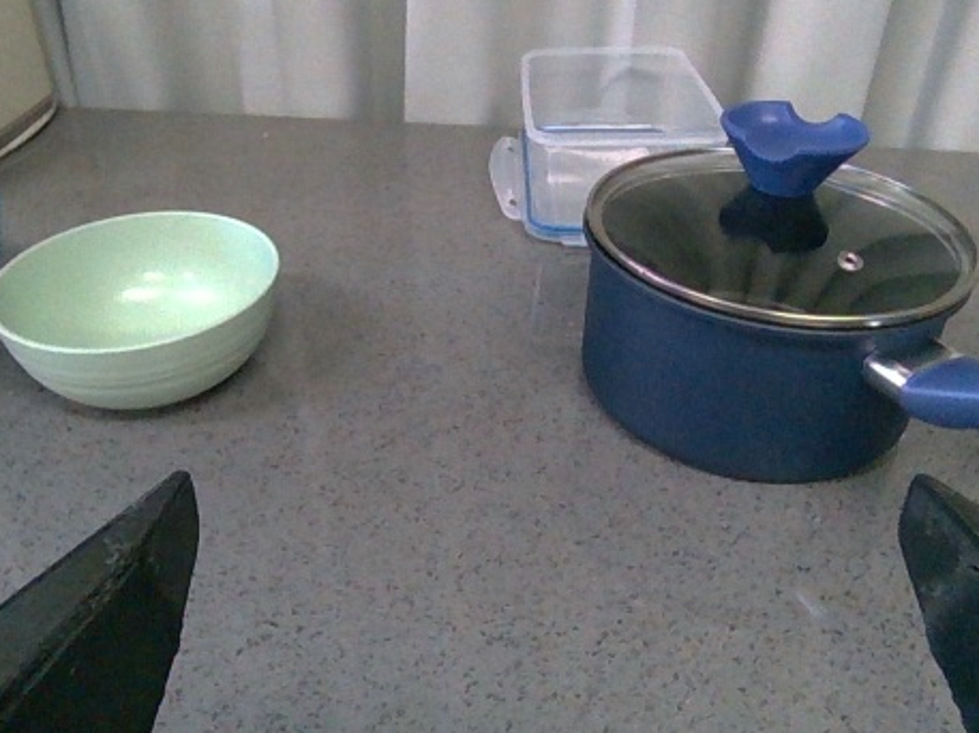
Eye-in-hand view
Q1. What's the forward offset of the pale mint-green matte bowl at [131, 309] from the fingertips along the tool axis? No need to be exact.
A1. 32 cm

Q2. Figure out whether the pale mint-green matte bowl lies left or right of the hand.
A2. left

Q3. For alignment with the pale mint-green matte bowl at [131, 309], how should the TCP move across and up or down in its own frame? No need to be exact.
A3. left by 19 cm, then down by 17 cm

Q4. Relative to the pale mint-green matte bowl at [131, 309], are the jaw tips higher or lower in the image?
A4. lower

